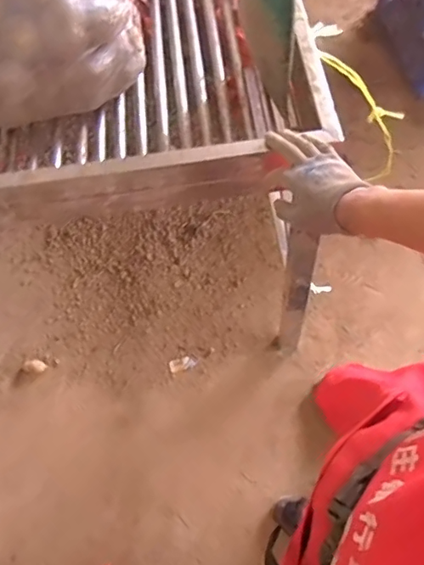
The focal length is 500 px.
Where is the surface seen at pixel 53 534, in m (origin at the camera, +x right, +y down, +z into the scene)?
(-0.406, 0.645, 1.367)

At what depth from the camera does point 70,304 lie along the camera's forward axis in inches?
63.78

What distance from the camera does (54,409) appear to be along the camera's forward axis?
1.493m

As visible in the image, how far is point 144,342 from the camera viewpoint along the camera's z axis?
61.28 inches

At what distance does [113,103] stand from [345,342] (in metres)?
1.012

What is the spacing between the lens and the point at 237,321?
61.18 inches

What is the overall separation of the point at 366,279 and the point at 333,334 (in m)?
0.215

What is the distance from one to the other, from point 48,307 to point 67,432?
393 millimetres

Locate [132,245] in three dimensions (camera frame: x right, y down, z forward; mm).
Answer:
(-260, -125, 1667)

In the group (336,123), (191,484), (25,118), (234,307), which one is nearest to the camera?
(336,123)

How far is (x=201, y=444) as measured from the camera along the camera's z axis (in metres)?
1.438

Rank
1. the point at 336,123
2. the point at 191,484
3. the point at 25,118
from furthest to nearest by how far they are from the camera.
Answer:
1. the point at 191,484
2. the point at 25,118
3. the point at 336,123

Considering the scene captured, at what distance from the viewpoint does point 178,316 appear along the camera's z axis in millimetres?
1575

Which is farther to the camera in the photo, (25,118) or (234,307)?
(234,307)

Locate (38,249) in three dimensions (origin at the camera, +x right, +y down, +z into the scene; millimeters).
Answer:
(-563, -110, 1672)

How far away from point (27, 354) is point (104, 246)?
403 millimetres

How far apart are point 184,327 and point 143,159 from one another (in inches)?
35.68

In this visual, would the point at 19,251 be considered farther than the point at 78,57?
Yes

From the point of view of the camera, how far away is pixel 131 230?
1678 mm

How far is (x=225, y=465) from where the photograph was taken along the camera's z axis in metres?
1.423

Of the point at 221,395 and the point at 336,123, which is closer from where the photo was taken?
the point at 336,123

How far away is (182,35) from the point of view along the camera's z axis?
88.5 centimetres

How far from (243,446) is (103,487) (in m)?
0.392
